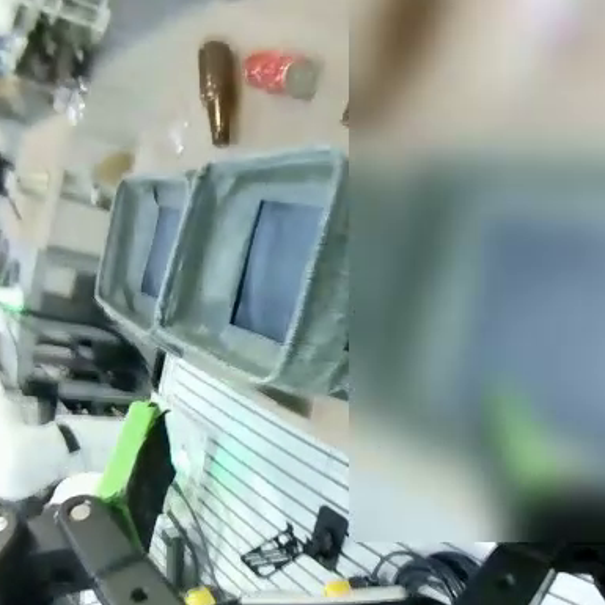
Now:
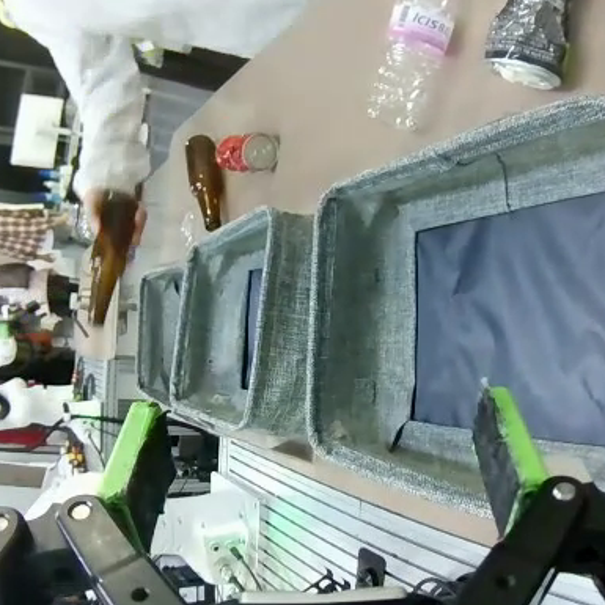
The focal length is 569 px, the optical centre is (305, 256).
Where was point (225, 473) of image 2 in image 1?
[167, 398]
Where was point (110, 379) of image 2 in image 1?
[38, 269]
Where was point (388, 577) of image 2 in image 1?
[348, 539]
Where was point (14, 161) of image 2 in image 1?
out of view
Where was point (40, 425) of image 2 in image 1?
out of view
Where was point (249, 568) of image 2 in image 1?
[186, 502]
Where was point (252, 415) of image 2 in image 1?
[282, 371]
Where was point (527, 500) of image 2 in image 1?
on the gripper
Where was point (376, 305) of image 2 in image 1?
[434, 278]
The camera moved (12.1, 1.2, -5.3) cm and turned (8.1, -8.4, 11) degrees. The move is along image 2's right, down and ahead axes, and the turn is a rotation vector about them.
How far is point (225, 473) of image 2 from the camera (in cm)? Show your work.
Same point in image 1: (167, 398)
Lens distortion: too large to triangulate
Depth by eye ~ 113.5 cm
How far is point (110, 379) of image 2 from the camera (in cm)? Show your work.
Same point in image 1: (38, 269)
Lens distortion: too large to triangulate
Depth by eye ~ 234.3 cm
